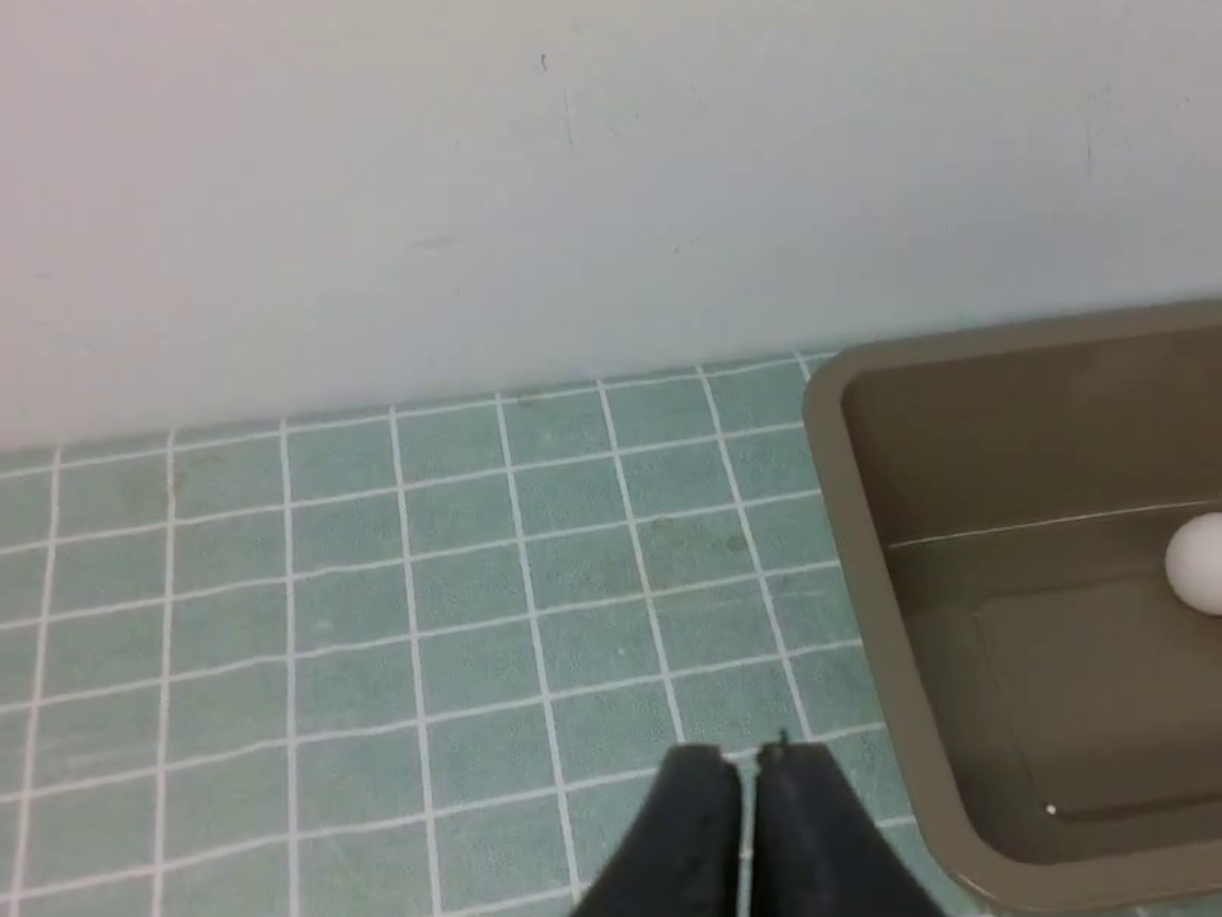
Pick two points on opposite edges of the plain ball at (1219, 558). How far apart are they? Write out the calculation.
Actual size ≈ 4.1 cm
Endpoints: (1219, 512), (1219, 615)
Size in pixels = 615 - 512 = 103 px
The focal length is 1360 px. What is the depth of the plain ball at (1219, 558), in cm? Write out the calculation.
Depth = focal length · actual size / size in pixels = 1360 · 4.1 / 103 = 54.1 cm
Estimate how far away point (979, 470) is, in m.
0.556
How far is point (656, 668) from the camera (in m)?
0.537
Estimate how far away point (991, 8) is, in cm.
53.4
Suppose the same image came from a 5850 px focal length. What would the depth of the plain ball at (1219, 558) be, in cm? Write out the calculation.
Depth = focal length · actual size / size in pixels = 5850 · 4.1 / 103 = 232.9 cm
